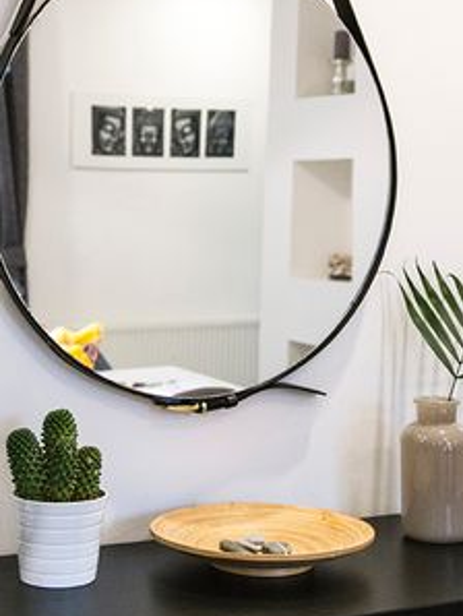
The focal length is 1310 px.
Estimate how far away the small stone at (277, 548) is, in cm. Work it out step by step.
Endpoints: (262, 546), (291, 550)
Actual size: about 3.8 cm
Apparent size = sqrt((291 - 262)^2 + (550 - 546)^2) = 29 px
Distance from the camera = focal length * actual size / apparent size = 1310 * 3.8 / 29 = 171.7 cm
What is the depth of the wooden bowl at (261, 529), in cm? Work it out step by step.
Endpoints: (149, 527), (371, 546)
Actual size: about 30.9 cm
Apparent size = sqrt((371 - 149)^2 + (546 - 527)^2) = 223 px
Distance from the camera = focal length * actual size / apparent size = 1310 * 30.9 / 223 = 181.5 cm
